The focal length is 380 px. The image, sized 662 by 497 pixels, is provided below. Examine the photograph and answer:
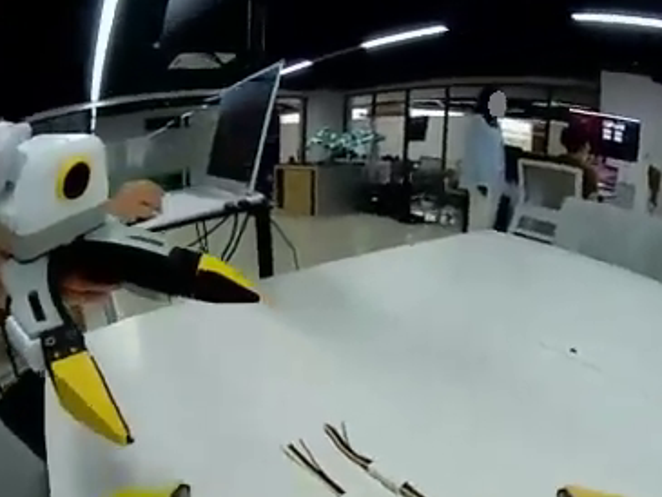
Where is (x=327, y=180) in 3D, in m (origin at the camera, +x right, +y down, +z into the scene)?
(-0.058, -0.953, 5.287)

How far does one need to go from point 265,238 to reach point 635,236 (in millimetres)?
980

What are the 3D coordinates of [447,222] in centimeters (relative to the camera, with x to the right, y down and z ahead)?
(153.0, -38.3, 494.7)

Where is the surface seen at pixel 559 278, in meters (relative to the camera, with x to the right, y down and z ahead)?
(0.480, 0.045, 0.706)

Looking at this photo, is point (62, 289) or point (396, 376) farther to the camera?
point (396, 376)

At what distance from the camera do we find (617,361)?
1.267 ft

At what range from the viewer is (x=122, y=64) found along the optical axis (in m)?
4.740

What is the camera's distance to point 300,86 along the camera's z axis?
240.83 inches

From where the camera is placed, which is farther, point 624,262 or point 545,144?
point 545,144

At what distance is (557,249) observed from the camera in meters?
0.974

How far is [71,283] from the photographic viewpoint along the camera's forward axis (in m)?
0.213

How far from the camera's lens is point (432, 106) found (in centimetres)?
556.4

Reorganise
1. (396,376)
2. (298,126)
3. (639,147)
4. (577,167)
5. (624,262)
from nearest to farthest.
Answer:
(396,376) → (624,262) → (577,167) → (639,147) → (298,126)

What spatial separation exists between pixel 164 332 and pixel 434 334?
14.75 inches

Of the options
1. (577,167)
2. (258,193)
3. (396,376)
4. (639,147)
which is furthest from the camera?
(639,147)

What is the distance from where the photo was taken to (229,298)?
0.245 m

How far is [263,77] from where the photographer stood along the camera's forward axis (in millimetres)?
688

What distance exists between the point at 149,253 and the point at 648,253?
3.633ft

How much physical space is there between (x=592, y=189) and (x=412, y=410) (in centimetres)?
262.1

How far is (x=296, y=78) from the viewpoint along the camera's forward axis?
605.7 centimetres

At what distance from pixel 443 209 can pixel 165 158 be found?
4.327 m

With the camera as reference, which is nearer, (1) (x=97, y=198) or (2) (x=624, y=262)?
(1) (x=97, y=198)

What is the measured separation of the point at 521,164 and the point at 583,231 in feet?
5.429
